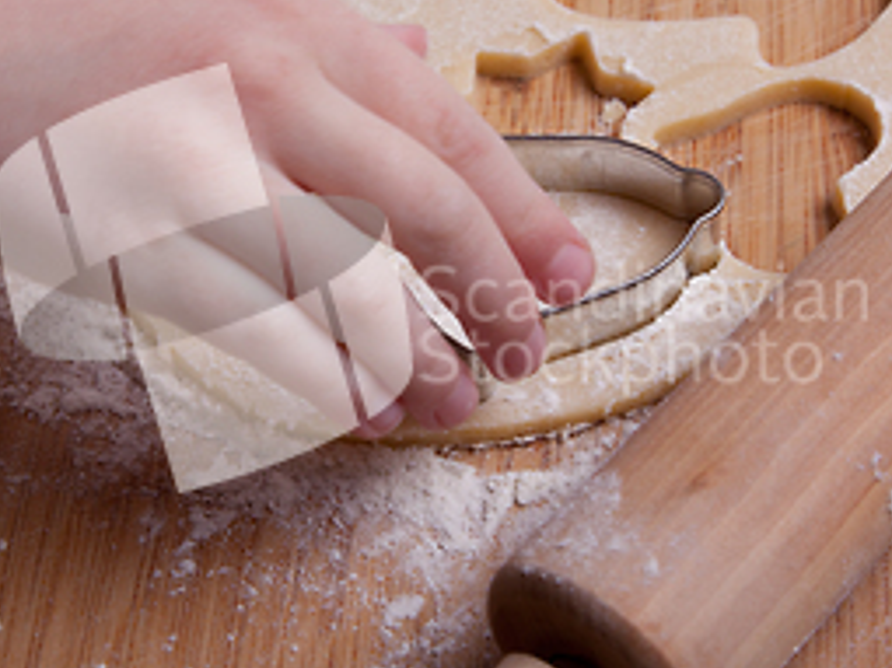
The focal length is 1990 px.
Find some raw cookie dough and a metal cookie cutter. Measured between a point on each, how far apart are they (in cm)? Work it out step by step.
Raw cookie dough: at (669, 75), depth: about 52.0 cm
Metal cookie cutter: at (627, 183), depth: about 49.4 cm
Offset across the image: about 3.3 cm
Depth offset = 52.0 - 49.4 = 2.6 cm
Distance = sqrt(offset across the image^2 + depth offset^2) = sqrt(3.3^2 + 2.6^2) = 4.2 cm
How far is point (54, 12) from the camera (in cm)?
44.8
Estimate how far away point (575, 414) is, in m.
0.47
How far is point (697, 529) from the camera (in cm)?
40.9
